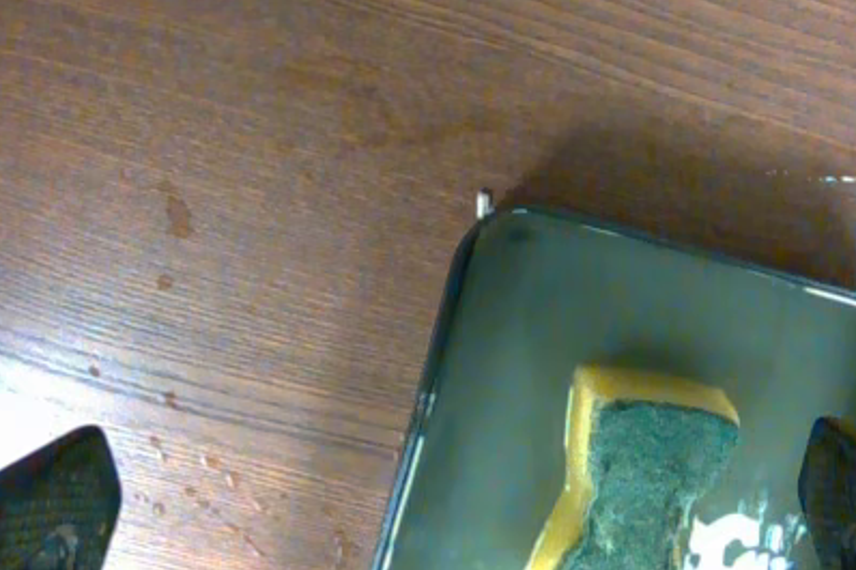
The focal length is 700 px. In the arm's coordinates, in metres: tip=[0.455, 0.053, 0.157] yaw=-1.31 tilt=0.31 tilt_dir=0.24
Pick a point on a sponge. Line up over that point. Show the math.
Sponge: at (650, 437)
Going straight down, the gripper lands at: (459, 244)
Gap right in the picture ≈ 0.067 m
Gap up in the picture ≈ -0.063 m
Picture right, in the arm's axes = (cos(yaw), sin(yaw)) = (cos(-1.31), sin(-1.31)) = (0.258, -0.966)
Picture up, in the arm's axes = (-sin(yaw), cos(yaw)) = (0.966, 0.258)
Move = gap right × picture right + gap up × picture up = 0.067 × (0.258, -0.966) + (-0.063) × (0.966, 0.258) = (-0.044, -0.081) m
Target = tip + move = (0.455, 0.053) + (-0.044, -0.081) = (0.411, -0.028) m
Distance to move = √((-0.044)² + (-0.081)²) = 0.092 m
Lined up to begin with (within 0.02 m)? 0.092 ≥ 0.02, so no
